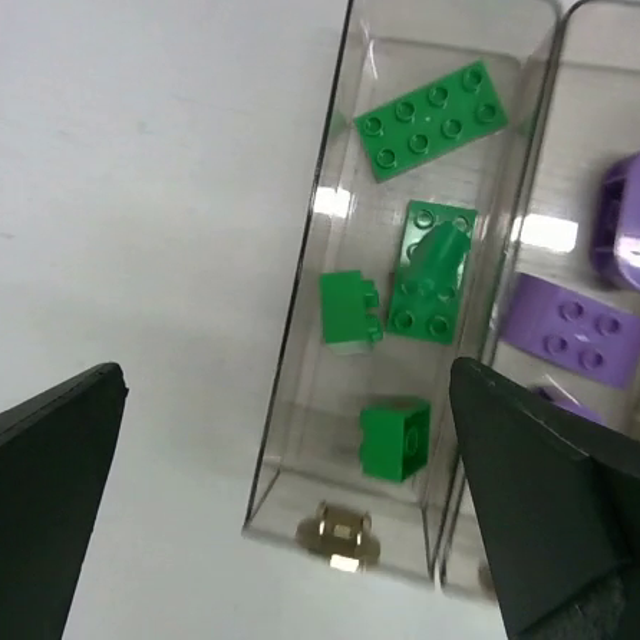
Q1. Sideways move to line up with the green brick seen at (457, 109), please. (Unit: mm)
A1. It comes to 78 millimetres right.

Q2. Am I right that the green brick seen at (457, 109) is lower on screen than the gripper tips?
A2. No.

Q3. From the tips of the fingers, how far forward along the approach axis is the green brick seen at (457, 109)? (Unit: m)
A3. Approximately 0.160 metres.

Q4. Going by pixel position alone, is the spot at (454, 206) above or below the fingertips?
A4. In the camera image, the spot at (454, 206) is above the fingertips.

